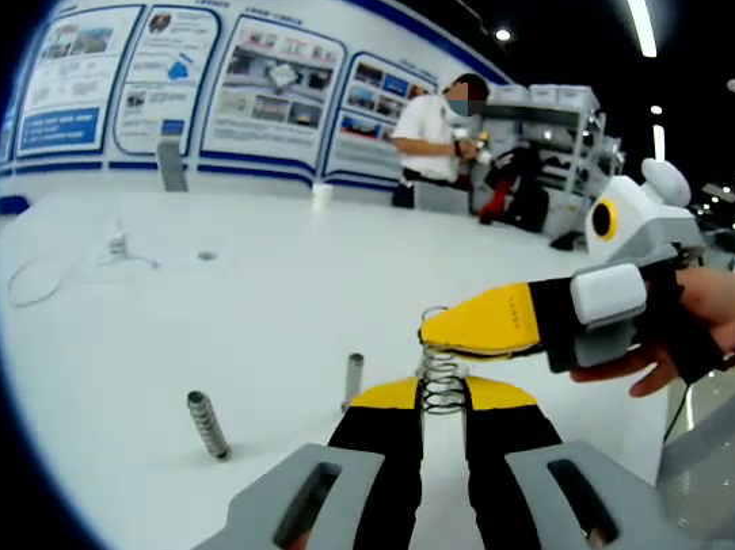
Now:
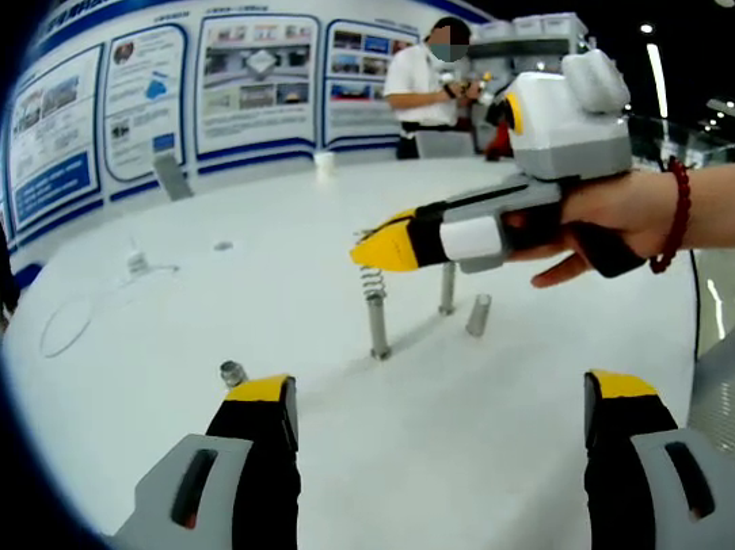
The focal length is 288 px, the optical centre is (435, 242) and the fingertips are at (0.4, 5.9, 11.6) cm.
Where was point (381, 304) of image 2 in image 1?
[361, 364]
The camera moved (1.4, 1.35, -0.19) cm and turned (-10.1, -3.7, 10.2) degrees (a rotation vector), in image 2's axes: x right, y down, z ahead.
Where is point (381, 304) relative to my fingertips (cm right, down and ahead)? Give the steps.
Match in image 1: (361, 364)
Lens distortion: too large to triangulate
Estimated depth ≈ 20.0 cm
Right of the camera = (x - centre x) * depth / focal length = (381 - 435) * 20.0 / 288 = -3.8 cm
Down from the camera = (y - centre y) * depth / focal length = (304 - 242) * 20.0 / 288 = 4.3 cm
From the fingertips = (right, down, depth) - fingertips = (-3.8, 4.3, 20.0) - (0.4, 5.9, 11.6) = (-4.2, -1.6, 8.4) cm
Between the fingers? no
